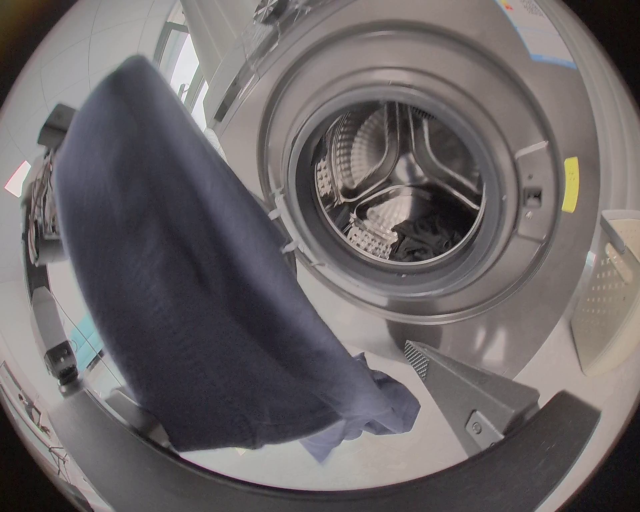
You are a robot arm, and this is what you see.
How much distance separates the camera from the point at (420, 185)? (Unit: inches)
Approximately 16.0 inches.
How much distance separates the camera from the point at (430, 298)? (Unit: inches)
Approximately 9.9 inches.
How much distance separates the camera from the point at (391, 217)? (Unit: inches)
Approximately 20.5 inches.
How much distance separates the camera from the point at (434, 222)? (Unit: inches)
Approximately 13.3 inches.
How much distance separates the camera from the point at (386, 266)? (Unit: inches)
Approximately 13.3 inches.
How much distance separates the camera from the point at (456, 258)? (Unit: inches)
Approximately 9.2 inches.
